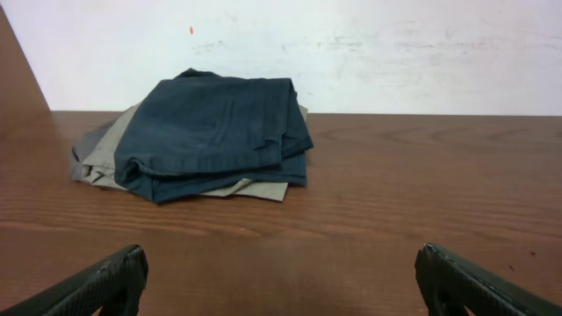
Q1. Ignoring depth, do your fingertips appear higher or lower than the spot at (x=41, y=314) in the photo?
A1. Higher

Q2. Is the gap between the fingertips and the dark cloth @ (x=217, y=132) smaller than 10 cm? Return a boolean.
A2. False

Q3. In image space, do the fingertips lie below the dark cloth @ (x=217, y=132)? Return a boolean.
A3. True

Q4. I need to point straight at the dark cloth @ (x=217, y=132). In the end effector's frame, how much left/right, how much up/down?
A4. Left 9.5 cm / down 7.7 cm

